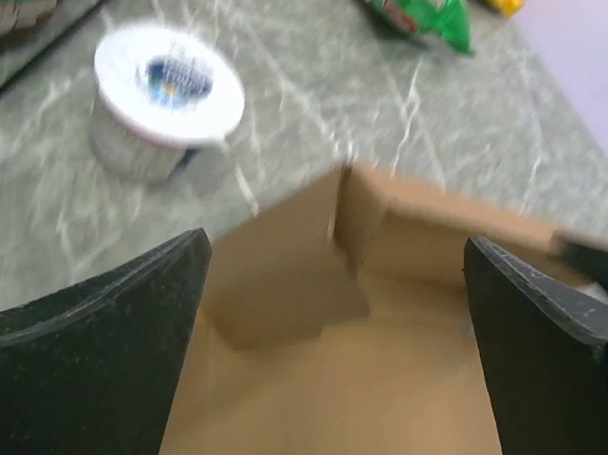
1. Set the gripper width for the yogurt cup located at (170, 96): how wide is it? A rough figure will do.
68 mm.
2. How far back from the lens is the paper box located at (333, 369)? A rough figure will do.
287 mm.
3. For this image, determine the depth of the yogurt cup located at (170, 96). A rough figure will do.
236 mm.
